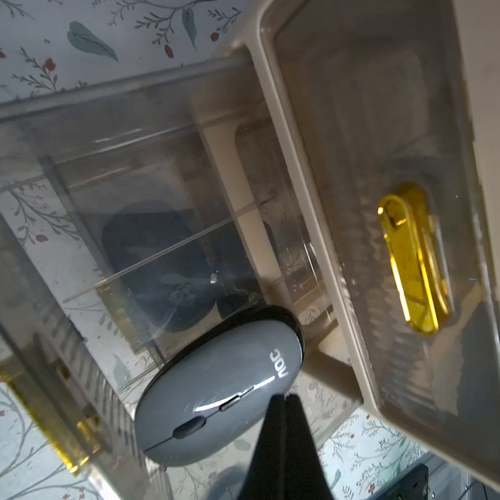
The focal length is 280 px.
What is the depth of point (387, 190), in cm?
9.7
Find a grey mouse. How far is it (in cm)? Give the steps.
Location: (204, 400)
Edge pixels: (188, 346), (252, 425)
Size in the image = √((252 - 188)² + (425 - 346)²) = 102 px
Actual size ≈ 5.7 cm
Distance = focal length · actual size / size in the image = 280 · 5.7 / 102 = 15.6 cm
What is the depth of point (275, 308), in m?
0.183
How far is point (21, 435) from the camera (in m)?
0.188
